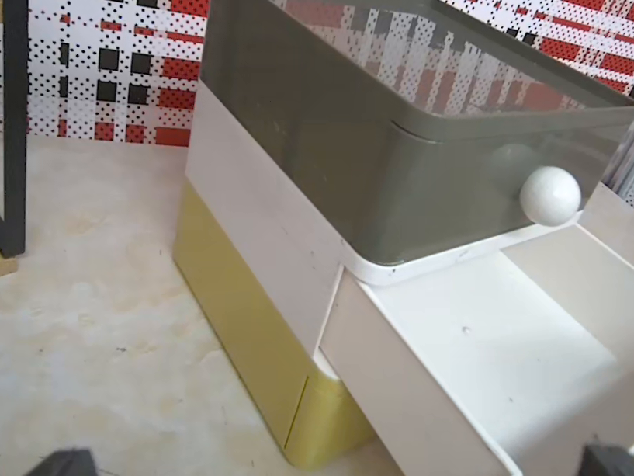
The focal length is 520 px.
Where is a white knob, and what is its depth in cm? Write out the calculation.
Pixel: (551, 189)
Edge pixels: (519, 196), (580, 196)
Size in pixels = 580 - 519 = 61 px
Real size ≈ 2.9 cm
Depth = focal length × real size / size in pixels = 520 × 2.9 / 61 = 24.7 cm
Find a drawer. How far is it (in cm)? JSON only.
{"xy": [499, 361], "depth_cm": 30.3}
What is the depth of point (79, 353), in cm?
32.4
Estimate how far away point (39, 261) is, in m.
0.38
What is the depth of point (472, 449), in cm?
19.5
